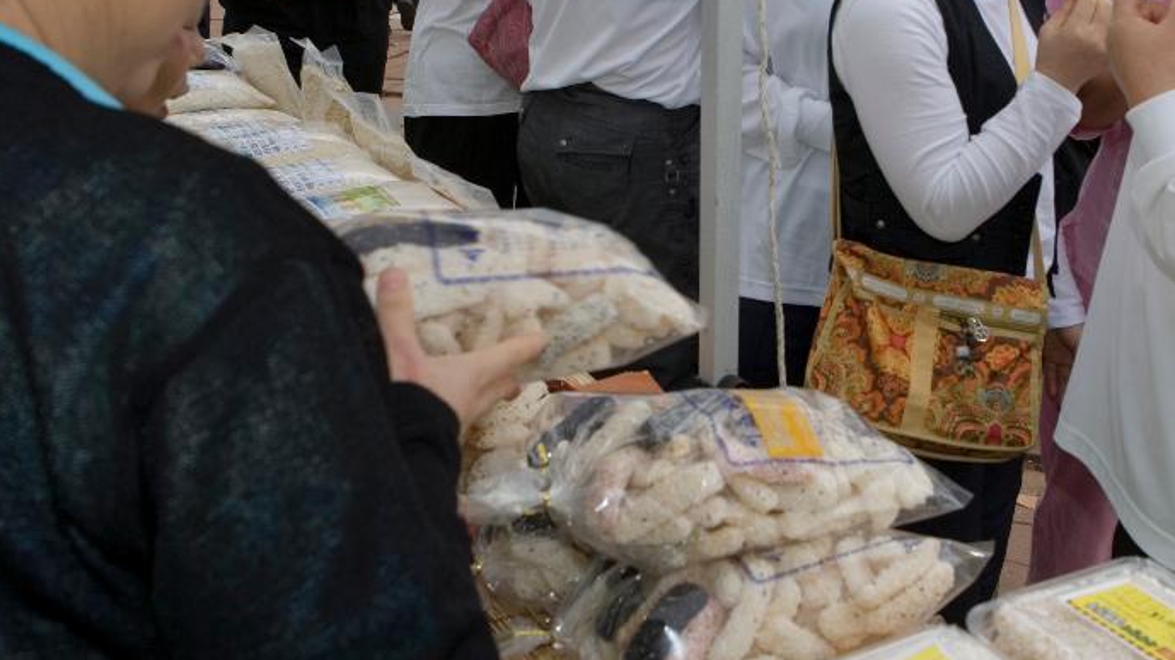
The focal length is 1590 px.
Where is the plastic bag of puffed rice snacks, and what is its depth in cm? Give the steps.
Position in the image: (717, 476)
Endpoints: (468, 495), (952, 481)
Span in the image = √((952 − 468)² + (495 − 481)²) = 484 px
Actual span ≈ 38.7 cm
Depth = focal length × actual span ÷ span in the image = 1590 × 38.7 ÷ 484 = 127.1 cm
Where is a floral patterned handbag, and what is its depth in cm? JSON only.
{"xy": [935, 341], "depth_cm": 171.3}
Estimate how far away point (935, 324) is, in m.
1.713
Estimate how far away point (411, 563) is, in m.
0.802
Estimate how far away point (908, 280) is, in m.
1.726
